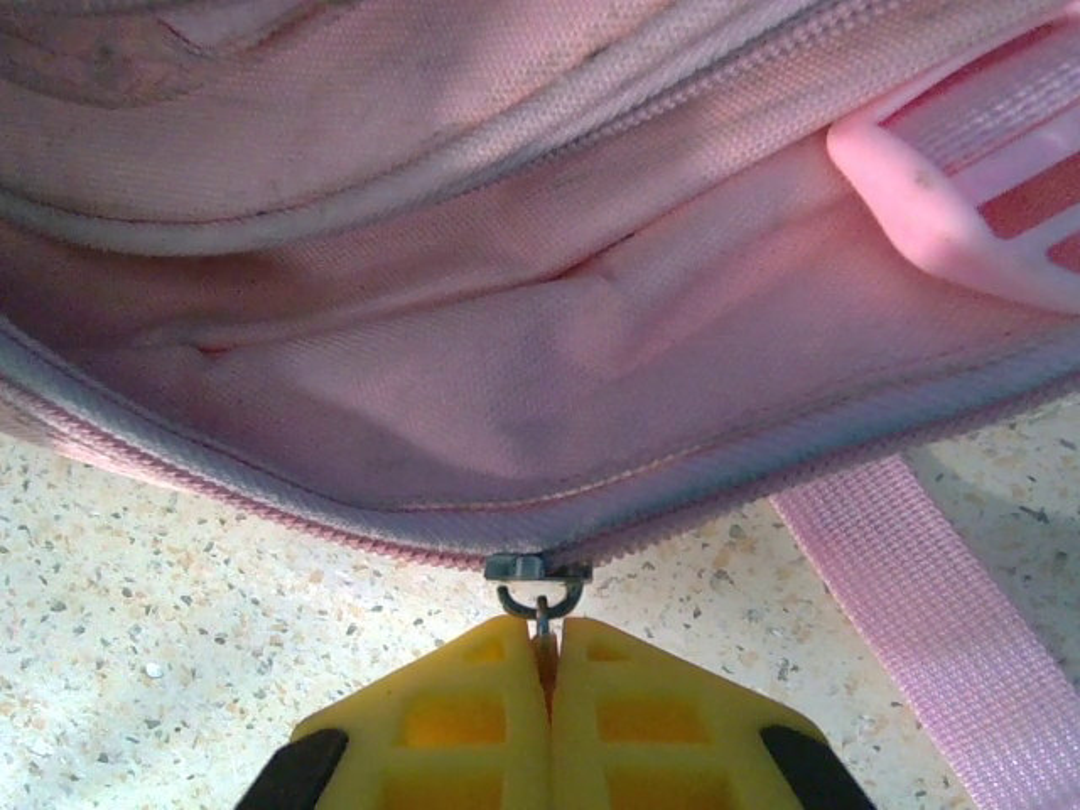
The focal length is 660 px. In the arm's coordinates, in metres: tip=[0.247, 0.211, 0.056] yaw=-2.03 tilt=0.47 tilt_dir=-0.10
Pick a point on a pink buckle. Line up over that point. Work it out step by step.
Pink buckle: at (961, 184)
Spot straight below the gripper: (589, 572)
Gap right in the picture ≈ 0.060 m
Gap up in the picture ≈ 0.068 m
Picture right, in the arm's axes = (cos(yaw), sin(yaw)) = (cos(-2.03), sin(-2.03)) = (-0.443, -0.896)
Picture up, in the arm's axes = (-sin(yaw), cos(yaw)) = (0.896, -0.443)
Move = gap right × picture right + gap up × picture up = 0.060 × (-0.443, -0.896) + 0.068 × (0.896, -0.443) = (0.034, -0.084) m
New position = tip + move = (0.247, 0.211) + (0.034, -0.084) = (0.281, 0.127) m
Distance to move = √(0.034² + (-0.084)²) = 0.091 m
Lined up already (within 0.02 m)? 0.091 ≥ 0.02, so no
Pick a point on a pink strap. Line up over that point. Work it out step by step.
Pink strap: at (947, 625)
Spot straight below the gripper: (589, 572)
Gap right in the picture ≈ 0.067 m
Gap up in the picture ≈ -0.007 m
Picture right, in the arm's axes = (cos(yaw), sin(yaw)) = (cos(-2.03), sin(-2.03)) = (-0.443, -0.896)
Picture up, in the arm's axes = (-sin(yaw), cos(yaw)) = (0.896, -0.443)
Move = gap right × picture right + gap up × picture up = 0.067 × (-0.443, -0.896) + (-0.007) × (0.896, -0.443) = (-0.036, -0.057) m
New position = tip + move = (0.247, 0.211) + (-0.036, -0.057) = (0.211, 0.154) m
Distance to move = √((-0.036)² + (-0.057)²) = 0.067 m
Lined up already (within 0.02 m)? 0.067 ≥ 0.02, so no
